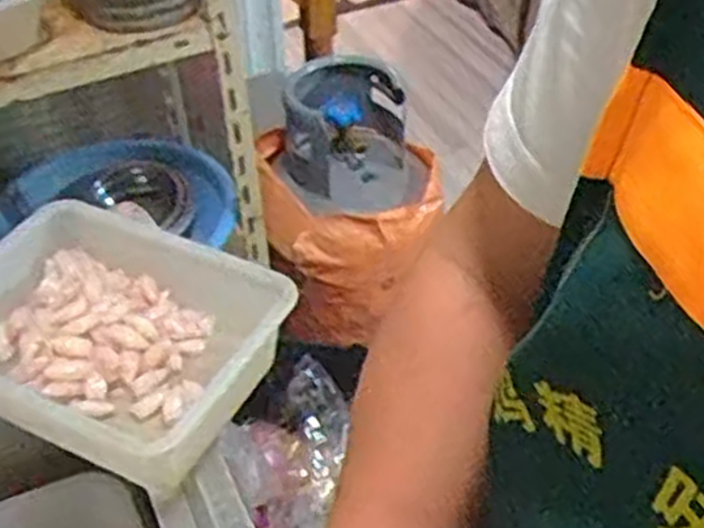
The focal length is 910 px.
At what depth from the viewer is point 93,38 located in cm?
95.2

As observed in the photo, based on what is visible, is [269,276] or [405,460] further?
[269,276]

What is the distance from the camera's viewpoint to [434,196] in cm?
139.2

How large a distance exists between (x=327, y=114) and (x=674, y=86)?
3.795 ft

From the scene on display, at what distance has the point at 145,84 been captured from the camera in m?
1.207

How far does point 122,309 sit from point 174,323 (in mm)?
49

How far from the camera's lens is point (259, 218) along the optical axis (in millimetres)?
1201

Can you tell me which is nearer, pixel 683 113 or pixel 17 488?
pixel 683 113

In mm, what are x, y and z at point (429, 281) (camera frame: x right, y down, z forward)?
(35, 8, 420)

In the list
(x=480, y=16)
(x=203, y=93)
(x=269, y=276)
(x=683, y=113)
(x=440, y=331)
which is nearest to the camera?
(x=683, y=113)

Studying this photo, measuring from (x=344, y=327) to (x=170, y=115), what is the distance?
1.358ft

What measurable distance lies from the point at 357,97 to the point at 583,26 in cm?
109.7

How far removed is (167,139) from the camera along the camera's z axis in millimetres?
1378

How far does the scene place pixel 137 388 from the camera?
2.607 ft

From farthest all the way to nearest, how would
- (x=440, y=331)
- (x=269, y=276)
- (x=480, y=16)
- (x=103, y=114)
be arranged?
(x=480, y=16), (x=103, y=114), (x=269, y=276), (x=440, y=331)

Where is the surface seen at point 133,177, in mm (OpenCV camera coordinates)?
(-306, -122, 1276)

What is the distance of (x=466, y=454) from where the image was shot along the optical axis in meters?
0.424

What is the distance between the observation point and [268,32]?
1382mm

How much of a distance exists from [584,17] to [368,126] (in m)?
1.095

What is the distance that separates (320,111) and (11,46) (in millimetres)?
542

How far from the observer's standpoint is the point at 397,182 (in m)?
1.429

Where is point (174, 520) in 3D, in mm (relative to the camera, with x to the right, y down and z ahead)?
(-143, 207, 734)

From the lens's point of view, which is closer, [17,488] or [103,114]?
[17,488]
